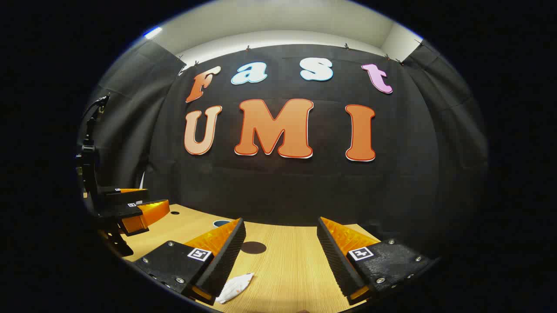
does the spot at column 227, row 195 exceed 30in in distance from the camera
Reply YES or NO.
NO
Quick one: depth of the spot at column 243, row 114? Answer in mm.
About 628mm
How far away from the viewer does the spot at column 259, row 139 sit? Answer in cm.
About 61.0cm
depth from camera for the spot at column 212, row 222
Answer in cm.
About 54.7cm
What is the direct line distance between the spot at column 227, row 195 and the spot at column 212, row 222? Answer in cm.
About 18.0cm
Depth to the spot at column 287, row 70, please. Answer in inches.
About 24.5in
